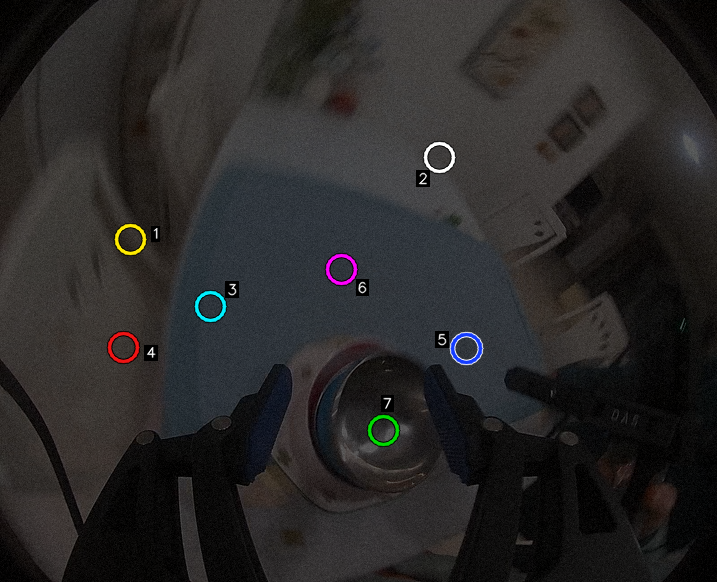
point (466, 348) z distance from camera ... 18.3 in
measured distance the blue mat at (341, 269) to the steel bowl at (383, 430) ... 11.3 in
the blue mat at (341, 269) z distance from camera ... 16.7 in
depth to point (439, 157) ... 45.3 in
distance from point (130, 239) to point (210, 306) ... 7.2 in
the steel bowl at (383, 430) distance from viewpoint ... 7.0 in
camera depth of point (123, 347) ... 10.4 in
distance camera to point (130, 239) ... 11.6 in
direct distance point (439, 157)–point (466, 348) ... 41.2 in
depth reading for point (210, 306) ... 11.7 in
